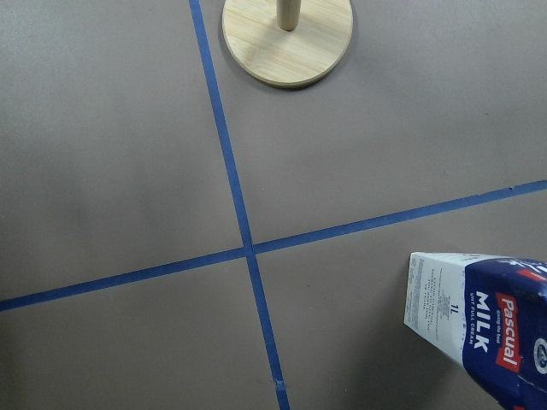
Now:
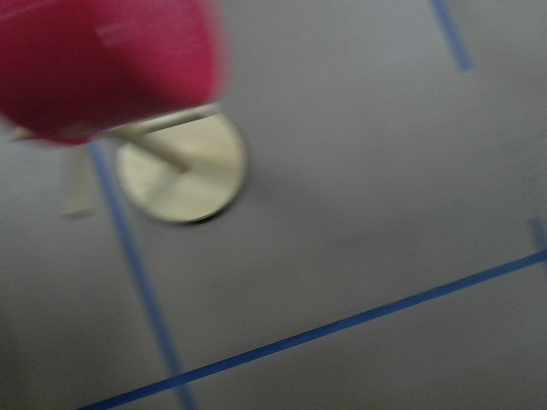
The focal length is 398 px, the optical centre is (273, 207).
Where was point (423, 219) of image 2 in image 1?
out of view
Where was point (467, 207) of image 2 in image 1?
out of view
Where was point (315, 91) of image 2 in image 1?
out of view
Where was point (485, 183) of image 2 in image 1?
out of view
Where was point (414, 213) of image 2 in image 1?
out of view
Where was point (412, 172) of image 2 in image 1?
out of view
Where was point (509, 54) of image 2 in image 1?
out of view
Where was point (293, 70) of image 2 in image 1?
out of view
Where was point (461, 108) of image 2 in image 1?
out of view
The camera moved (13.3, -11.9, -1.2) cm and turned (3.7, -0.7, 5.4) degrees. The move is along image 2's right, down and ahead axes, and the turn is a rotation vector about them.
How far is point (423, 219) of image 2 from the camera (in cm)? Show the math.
In image 1: out of view, so can't triangulate
Depth by eye ≈ 40.6 cm
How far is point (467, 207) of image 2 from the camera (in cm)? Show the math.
In image 1: out of view, so can't triangulate
Depth by eye ≈ 40.6 cm
